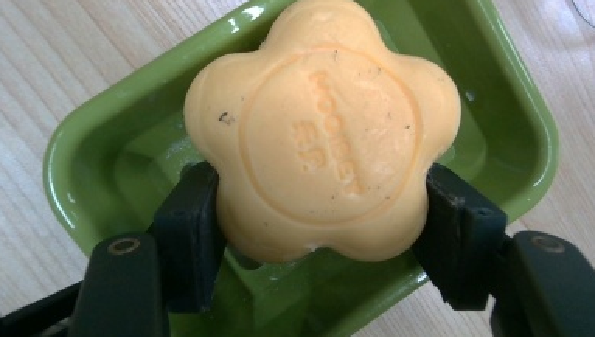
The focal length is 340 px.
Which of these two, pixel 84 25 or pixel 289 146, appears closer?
pixel 289 146

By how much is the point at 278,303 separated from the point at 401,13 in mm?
100

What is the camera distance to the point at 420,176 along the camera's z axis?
6.7 cm

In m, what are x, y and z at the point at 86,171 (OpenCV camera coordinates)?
(-0.054, 0.001, 0.086)

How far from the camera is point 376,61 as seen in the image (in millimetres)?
63

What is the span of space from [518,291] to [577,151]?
11.7 centimetres

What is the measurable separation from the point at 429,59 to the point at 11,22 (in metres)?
0.140

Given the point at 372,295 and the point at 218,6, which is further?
the point at 218,6

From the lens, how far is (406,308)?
13.1 centimetres

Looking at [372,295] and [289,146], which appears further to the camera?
[372,295]

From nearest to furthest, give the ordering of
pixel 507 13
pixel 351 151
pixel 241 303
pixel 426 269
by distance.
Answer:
pixel 351 151
pixel 426 269
pixel 241 303
pixel 507 13

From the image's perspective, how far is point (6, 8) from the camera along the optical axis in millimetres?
113

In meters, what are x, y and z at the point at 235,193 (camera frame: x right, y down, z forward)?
(-0.012, 0.005, 0.065)

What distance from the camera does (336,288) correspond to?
0.100 meters

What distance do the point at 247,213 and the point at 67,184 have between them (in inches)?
1.97

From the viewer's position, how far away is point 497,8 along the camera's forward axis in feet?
0.434

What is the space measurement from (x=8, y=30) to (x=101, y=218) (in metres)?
0.080

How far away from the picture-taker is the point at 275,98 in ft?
0.199

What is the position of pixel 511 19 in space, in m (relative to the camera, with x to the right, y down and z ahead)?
(0.085, -0.059, 0.133)

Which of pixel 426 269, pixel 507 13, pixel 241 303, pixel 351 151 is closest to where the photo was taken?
pixel 351 151

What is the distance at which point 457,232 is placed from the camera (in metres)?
0.066

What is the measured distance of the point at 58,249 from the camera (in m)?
0.117

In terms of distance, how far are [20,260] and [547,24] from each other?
217 millimetres
